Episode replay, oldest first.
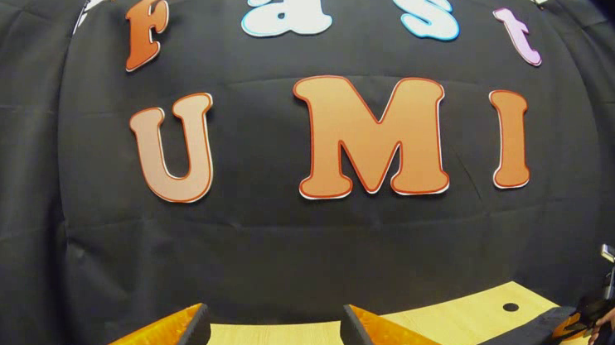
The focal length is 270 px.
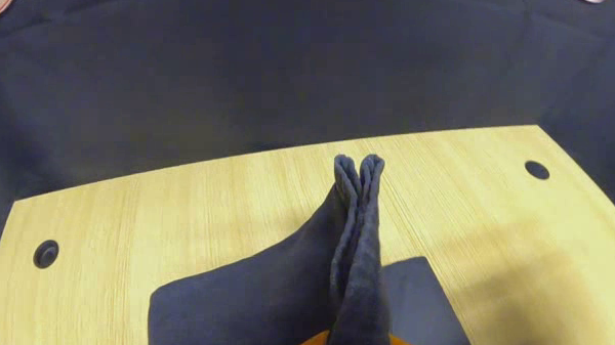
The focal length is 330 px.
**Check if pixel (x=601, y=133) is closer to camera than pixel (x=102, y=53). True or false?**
False

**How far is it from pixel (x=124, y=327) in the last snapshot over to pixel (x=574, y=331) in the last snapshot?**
About 52.4 cm apart.

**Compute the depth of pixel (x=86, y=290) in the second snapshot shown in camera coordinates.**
Maybe 32.4 cm.

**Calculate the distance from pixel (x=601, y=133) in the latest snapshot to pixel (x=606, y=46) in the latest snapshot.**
It comes to 26.8 cm.

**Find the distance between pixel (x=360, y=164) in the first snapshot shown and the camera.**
The depth is 59.1 cm.

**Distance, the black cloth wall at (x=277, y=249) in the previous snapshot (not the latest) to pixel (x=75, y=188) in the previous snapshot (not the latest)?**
Approximately 66.2 cm.

